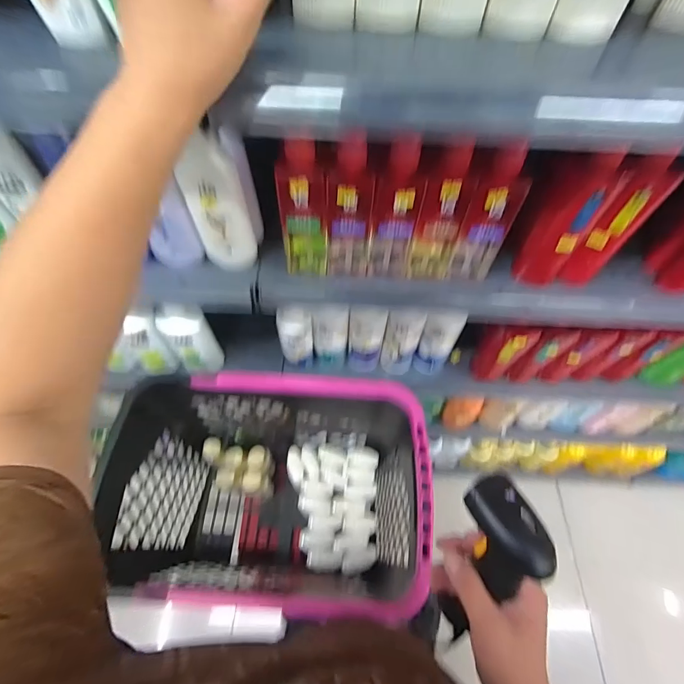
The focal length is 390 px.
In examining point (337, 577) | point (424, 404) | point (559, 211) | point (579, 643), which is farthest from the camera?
point (579, 643)

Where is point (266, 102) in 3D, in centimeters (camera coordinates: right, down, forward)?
(-7.7, -24.6, 39.9)

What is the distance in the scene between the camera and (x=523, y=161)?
1.463 ft

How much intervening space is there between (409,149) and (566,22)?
183 millimetres

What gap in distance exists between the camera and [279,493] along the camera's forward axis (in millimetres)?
1060

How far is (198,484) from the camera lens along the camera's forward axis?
102.0 cm

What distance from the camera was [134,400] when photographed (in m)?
0.73

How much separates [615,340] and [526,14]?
593mm

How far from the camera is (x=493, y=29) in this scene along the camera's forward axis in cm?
39.9

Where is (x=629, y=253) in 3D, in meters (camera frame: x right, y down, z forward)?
(0.461, -0.142, 0.625)

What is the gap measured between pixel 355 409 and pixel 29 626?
0.83 meters

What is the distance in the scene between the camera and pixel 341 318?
761mm

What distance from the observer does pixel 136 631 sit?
46.9 cm

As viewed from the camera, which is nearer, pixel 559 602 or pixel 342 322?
pixel 342 322

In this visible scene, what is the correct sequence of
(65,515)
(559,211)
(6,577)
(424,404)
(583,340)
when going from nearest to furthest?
(6,577) < (65,515) < (559,211) < (583,340) < (424,404)

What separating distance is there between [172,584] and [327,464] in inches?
16.06

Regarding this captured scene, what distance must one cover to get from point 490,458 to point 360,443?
57.3cm

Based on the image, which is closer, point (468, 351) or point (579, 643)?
point (468, 351)

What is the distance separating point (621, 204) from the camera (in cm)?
47.3

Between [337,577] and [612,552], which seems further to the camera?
[612,552]

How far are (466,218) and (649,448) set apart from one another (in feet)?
3.95

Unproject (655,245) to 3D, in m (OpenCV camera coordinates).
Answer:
(0.476, -0.146, 0.590)

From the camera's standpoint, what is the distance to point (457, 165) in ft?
1.47
